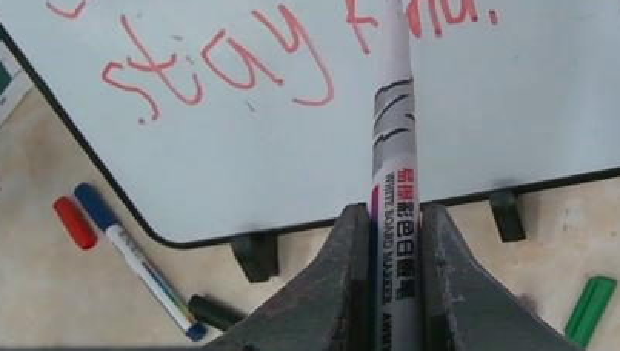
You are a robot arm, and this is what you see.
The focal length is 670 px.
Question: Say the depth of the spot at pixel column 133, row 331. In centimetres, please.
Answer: 46.1 cm.

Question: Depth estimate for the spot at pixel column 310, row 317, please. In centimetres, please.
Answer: 8.4 cm.

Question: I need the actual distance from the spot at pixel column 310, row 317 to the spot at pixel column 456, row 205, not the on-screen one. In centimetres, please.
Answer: 29.6 cm.

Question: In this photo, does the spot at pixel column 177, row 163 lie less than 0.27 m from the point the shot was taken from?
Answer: Nope.

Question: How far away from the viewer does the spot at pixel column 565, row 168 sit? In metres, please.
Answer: 0.318 m.

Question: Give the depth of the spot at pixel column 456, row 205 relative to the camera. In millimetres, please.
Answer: 369 mm.

